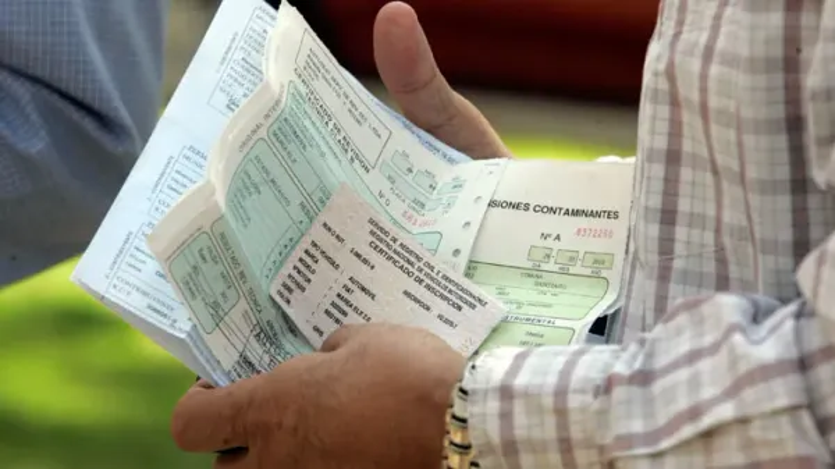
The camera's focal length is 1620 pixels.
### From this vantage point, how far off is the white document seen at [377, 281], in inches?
28.4 inches

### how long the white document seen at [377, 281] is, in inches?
3.8 inches

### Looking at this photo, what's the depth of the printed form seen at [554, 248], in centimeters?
75.3 centimeters

